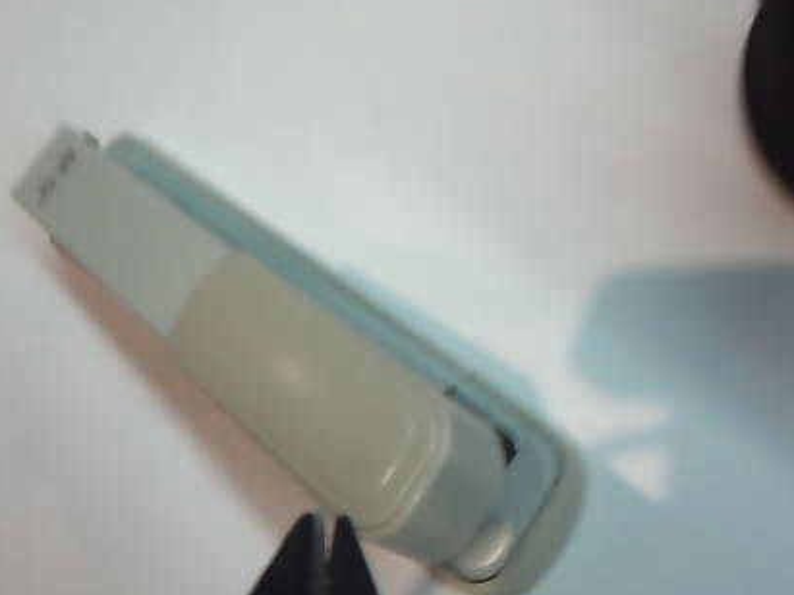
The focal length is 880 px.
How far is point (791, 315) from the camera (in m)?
0.19
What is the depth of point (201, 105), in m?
0.26
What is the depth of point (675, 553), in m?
0.18
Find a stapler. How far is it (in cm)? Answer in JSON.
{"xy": [445, 476], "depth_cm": 15.1}
